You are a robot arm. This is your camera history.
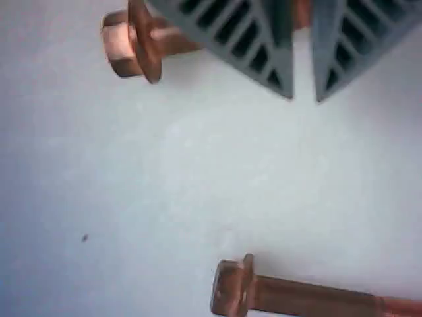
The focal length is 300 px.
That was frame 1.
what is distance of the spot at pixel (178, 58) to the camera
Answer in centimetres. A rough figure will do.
around 20 centimeters
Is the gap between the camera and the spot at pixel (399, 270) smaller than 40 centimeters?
yes
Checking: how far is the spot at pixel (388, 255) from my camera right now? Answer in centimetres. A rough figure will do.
around 18 centimeters
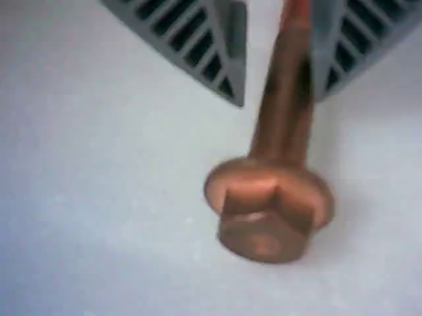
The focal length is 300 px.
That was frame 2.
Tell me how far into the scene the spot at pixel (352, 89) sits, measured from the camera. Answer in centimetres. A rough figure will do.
around 14 centimeters
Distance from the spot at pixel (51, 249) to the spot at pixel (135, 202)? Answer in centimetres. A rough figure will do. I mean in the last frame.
around 5 centimeters
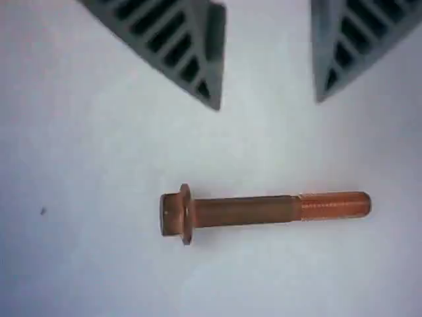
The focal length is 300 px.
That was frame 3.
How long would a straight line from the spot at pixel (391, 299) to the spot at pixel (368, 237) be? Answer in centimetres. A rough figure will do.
around 4 centimeters
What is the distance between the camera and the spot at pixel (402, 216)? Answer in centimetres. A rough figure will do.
around 21 centimeters
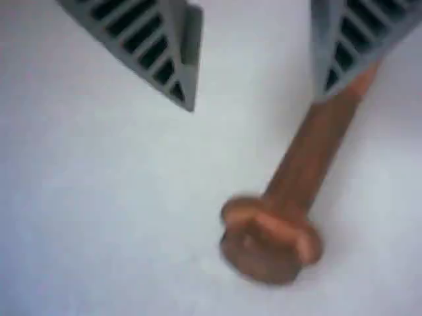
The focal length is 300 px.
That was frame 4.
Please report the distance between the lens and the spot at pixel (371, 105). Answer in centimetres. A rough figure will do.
around 15 centimeters
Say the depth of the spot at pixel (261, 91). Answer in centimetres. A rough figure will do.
around 14 centimeters
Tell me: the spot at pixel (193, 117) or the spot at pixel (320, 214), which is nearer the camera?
the spot at pixel (193, 117)
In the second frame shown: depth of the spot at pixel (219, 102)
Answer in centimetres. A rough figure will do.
around 13 centimeters
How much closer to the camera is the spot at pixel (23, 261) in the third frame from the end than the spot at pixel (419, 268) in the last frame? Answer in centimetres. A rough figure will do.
5 centimeters
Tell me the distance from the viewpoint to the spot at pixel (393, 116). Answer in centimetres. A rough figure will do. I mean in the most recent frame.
around 16 centimeters
